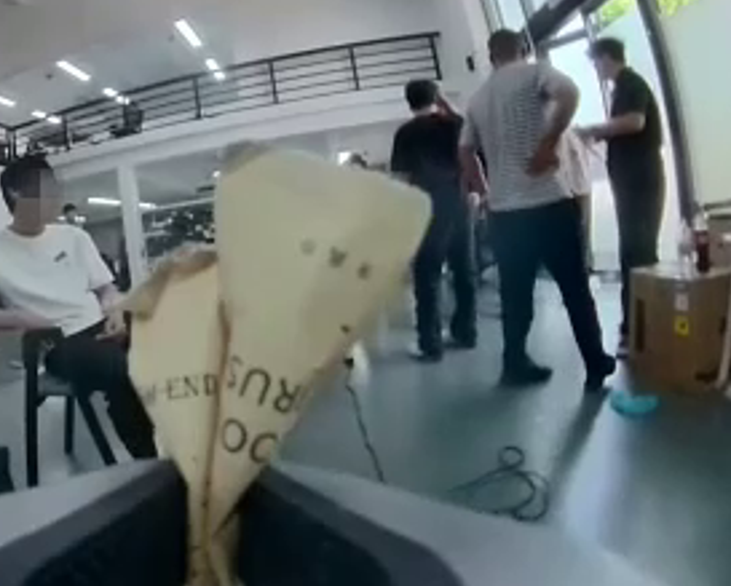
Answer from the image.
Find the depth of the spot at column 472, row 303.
around 274.0 centimeters
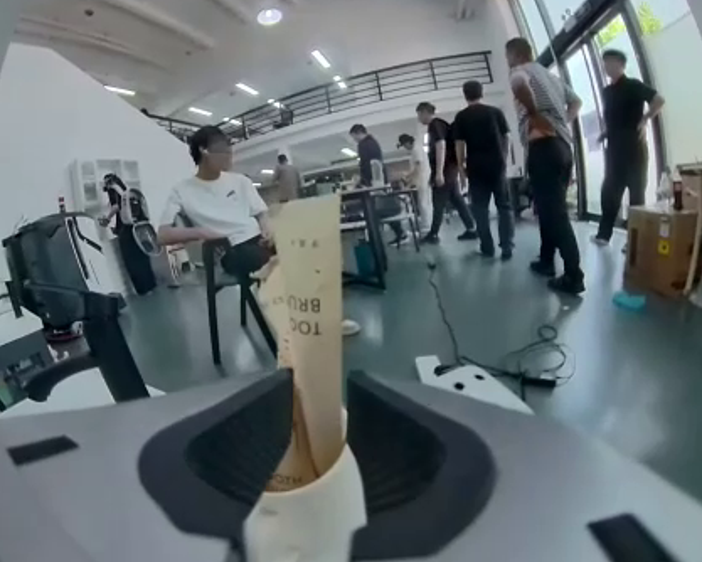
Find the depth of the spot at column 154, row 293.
around 265.7 centimeters
